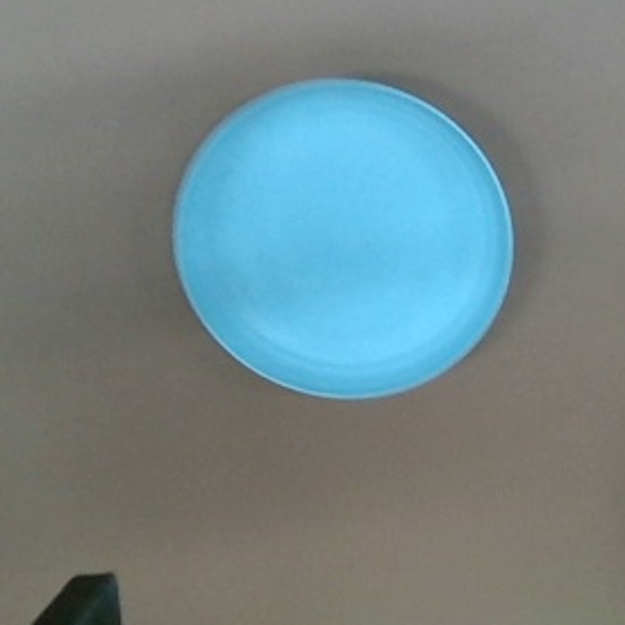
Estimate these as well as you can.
How broad is the blue plate in metres? Just the number.
=> 0.204
